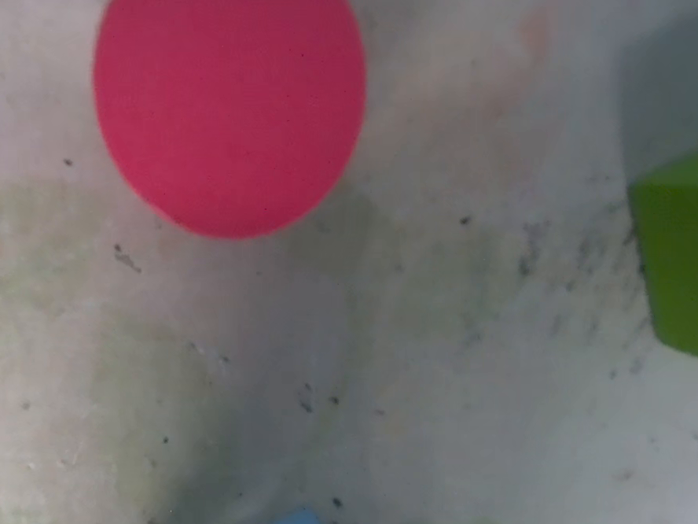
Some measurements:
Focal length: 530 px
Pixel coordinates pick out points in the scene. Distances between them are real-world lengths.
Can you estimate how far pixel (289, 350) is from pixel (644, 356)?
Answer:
It comes to 6.9 centimetres.
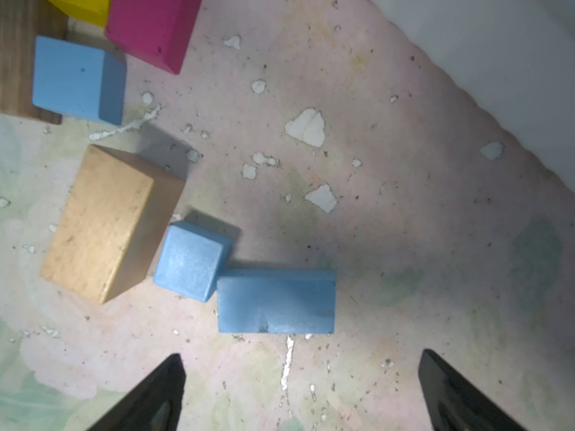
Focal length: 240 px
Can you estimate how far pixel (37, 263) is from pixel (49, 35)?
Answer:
It comes to 11.0 centimetres.
